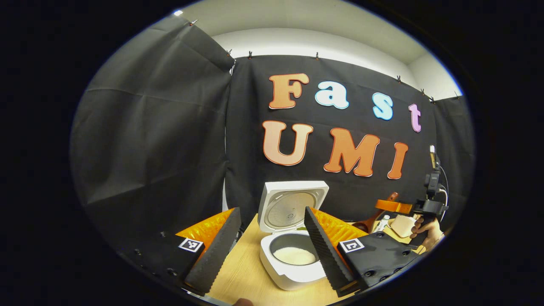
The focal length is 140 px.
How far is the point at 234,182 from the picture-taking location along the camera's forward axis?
1.039m

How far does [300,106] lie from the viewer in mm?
843

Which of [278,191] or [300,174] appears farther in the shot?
[300,174]

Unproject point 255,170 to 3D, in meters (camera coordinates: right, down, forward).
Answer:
(-0.113, 0.132, 0.986)

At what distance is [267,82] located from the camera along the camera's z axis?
2.889ft

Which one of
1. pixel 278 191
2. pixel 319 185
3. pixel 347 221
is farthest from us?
pixel 347 221

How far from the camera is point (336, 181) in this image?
81.9cm

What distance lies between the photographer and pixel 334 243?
72 mm

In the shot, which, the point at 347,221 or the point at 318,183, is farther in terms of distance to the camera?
the point at 347,221

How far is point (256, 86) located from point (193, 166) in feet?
2.564

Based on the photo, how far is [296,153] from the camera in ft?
2.890

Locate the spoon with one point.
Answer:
[369,221]

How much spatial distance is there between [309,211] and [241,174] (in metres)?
0.935

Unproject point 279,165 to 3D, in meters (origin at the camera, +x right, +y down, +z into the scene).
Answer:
(0.060, 0.086, 0.921)

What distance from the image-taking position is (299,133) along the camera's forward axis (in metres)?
0.859

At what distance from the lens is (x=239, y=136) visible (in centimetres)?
99.1

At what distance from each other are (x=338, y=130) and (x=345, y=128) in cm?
4.9

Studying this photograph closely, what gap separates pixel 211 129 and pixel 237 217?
83.9cm

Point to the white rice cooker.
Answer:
[289, 272]
